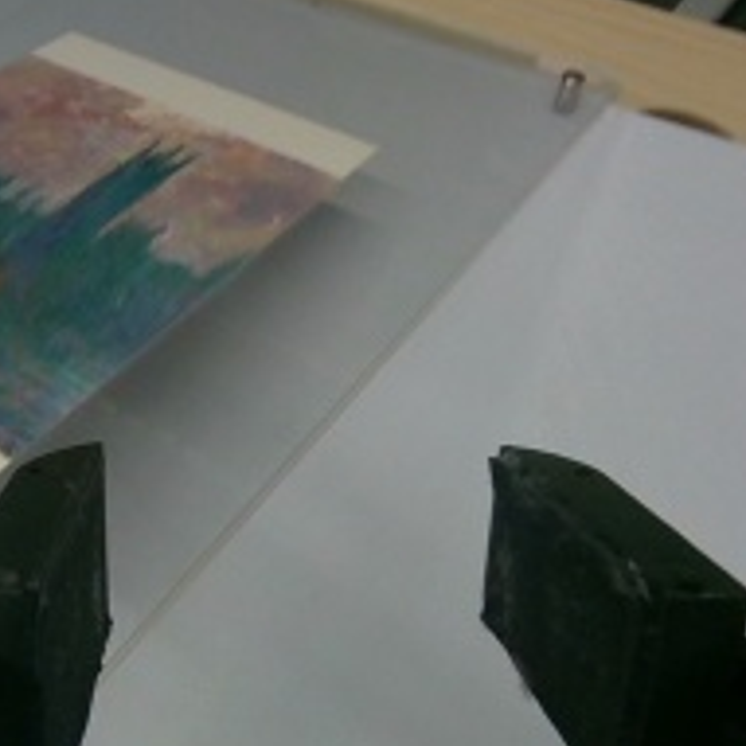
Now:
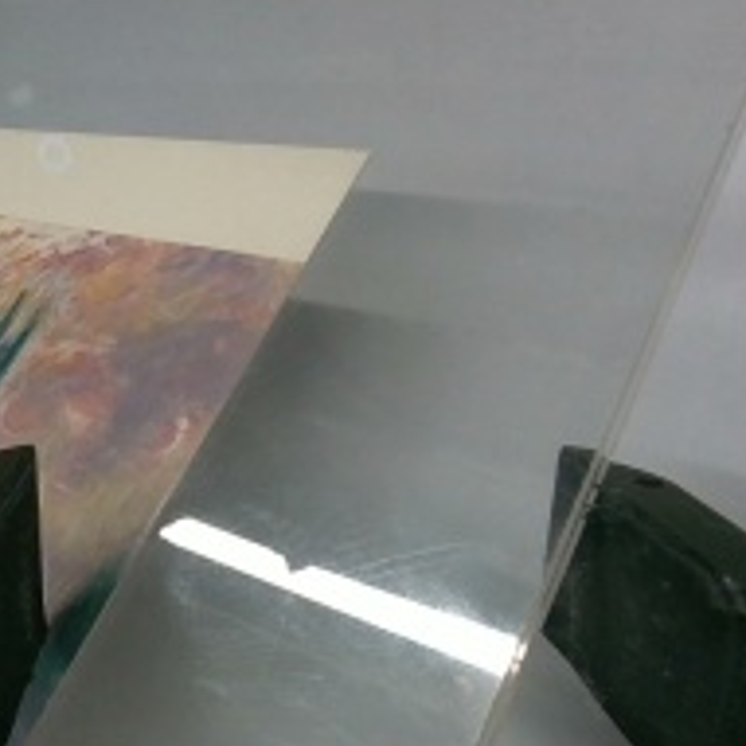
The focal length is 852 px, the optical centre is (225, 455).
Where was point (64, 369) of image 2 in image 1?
[209, 182]
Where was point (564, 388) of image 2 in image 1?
[432, 284]
